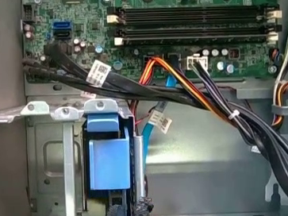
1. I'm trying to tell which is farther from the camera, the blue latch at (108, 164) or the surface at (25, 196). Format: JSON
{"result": "surface at (25, 196)"}
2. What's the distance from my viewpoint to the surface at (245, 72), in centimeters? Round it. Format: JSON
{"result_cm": 31}
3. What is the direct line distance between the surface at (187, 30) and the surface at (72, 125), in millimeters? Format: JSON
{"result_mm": 175}
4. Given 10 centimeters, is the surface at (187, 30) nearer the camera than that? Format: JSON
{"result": false}
